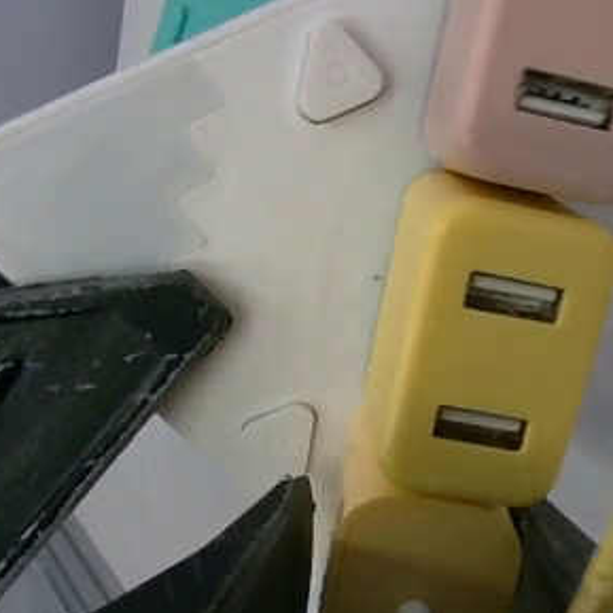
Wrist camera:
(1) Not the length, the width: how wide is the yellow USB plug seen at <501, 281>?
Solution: approximately 3.1 centimeters
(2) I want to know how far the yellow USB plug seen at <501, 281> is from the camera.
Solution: approximately 11.3 centimeters
